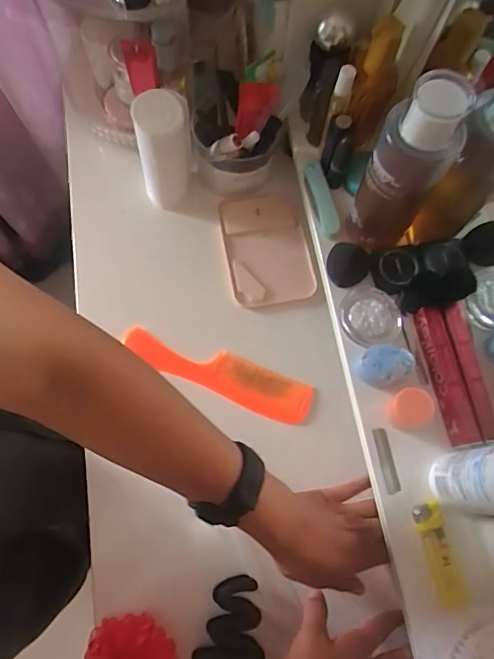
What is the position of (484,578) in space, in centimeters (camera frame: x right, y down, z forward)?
(20.0, 20.9, 39.5)

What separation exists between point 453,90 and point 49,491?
528 mm

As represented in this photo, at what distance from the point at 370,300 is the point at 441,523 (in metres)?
0.21

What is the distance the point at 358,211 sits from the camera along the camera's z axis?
46.2 centimetres

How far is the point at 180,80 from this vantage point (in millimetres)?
511

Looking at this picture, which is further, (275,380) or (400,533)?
(275,380)

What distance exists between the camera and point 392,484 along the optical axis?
43.1cm

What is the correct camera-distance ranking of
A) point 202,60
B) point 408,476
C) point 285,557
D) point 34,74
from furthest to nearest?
1. point 34,74
2. point 202,60
3. point 408,476
4. point 285,557

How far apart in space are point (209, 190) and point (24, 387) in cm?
40.0

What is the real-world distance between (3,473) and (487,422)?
447 mm

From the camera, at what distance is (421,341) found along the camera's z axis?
0.46 m

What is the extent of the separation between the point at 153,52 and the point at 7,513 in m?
0.47

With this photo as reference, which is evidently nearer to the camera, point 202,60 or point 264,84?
point 264,84

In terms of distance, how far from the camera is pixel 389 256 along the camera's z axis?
0.49 metres

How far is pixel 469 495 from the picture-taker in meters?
0.35

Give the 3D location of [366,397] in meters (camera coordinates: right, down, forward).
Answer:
(0.115, 0.066, 0.453)

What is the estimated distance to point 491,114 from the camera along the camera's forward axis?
14.38 inches

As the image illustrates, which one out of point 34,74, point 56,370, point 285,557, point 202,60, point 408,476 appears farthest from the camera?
point 34,74

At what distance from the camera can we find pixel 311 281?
0.55 metres

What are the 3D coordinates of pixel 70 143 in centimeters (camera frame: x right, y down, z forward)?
(-22.8, -24.0, 60.7)

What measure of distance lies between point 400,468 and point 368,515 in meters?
0.05

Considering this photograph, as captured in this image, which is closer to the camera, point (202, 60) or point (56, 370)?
point (56, 370)

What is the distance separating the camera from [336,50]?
0.45 meters
